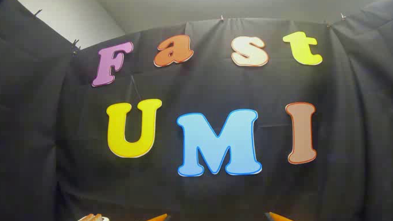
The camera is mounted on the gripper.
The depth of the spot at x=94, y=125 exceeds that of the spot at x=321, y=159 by 25.5 centimeters.
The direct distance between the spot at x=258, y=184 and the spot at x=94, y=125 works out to 87.7 centimeters.
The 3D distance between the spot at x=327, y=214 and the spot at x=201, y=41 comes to 114.4 centimeters.
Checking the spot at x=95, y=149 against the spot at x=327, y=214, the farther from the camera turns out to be the spot at x=95, y=149.
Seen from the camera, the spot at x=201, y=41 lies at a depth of 92.4 centimeters.
